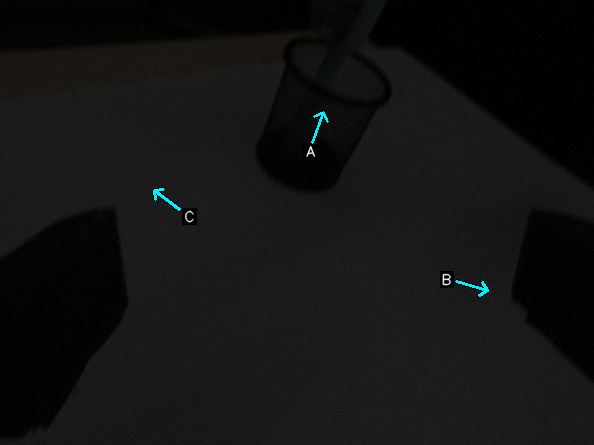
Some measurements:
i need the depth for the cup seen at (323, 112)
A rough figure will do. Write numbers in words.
Thirty centimetres
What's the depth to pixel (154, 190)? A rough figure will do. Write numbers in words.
Thirty-one centimetres
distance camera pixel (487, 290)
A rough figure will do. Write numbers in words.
Thirty-five centimetres
